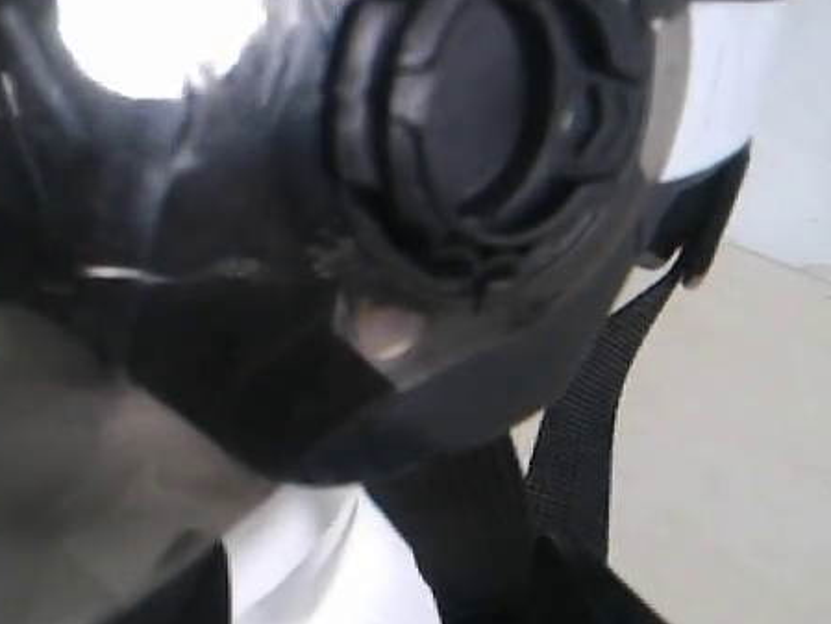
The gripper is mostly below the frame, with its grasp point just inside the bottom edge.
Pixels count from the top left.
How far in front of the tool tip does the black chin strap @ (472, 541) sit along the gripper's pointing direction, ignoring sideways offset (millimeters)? Close to 24 mm.
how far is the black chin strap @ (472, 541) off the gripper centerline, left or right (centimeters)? Maybe 1.5 cm to the right.
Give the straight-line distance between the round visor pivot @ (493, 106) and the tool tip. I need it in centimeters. The round visor pivot @ (493, 106) is 6.8 cm away.
